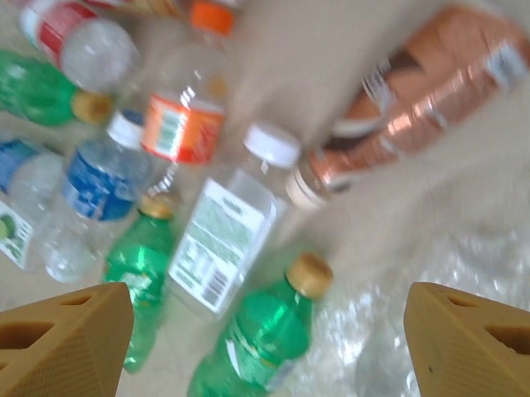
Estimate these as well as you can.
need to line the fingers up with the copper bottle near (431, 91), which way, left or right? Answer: right
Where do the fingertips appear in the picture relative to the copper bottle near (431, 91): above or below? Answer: below
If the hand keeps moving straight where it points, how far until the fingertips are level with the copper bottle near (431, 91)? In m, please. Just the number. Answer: 0.126
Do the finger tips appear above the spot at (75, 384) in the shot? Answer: yes
